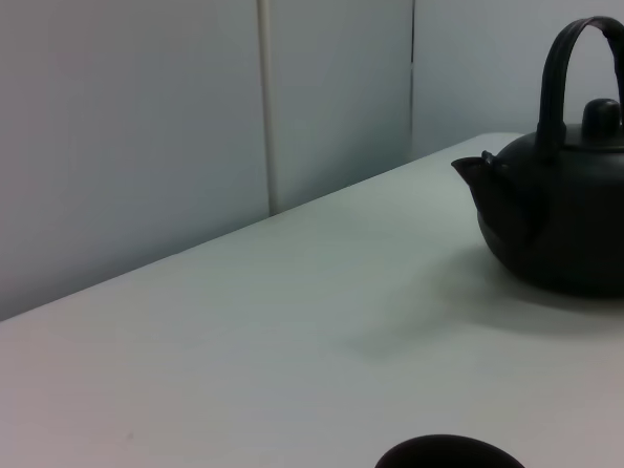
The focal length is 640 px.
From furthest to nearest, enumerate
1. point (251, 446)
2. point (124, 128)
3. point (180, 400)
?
point (124, 128) → point (180, 400) → point (251, 446)

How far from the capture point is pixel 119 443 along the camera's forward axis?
0.888 feet

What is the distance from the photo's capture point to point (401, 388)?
0.981 feet

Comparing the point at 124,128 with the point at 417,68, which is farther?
the point at 417,68

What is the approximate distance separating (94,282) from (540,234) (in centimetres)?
28.8

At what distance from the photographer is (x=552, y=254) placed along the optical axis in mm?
360

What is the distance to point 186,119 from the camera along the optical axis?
1.564ft

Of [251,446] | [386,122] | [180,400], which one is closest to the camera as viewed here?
[251,446]

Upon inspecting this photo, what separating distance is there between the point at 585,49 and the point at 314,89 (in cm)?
35.6

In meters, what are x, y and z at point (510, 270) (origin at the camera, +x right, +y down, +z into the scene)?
(0.123, 0.022, 0.398)

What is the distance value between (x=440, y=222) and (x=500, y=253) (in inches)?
5.11

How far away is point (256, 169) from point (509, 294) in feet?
0.832

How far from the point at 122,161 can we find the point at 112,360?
0.154 meters

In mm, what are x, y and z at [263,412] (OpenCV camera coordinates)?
(-22, 80, 286)

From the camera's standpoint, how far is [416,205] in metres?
0.564

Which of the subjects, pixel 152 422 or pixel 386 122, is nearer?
pixel 152 422

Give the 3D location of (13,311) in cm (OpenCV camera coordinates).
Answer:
(-18.2, 4.7, 39.1)

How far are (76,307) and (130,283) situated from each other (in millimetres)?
42

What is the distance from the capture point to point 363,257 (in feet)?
1.495

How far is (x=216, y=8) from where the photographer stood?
48.4 centimetres

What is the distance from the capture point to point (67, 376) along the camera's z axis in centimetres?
32.3

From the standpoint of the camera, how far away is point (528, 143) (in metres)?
0.384
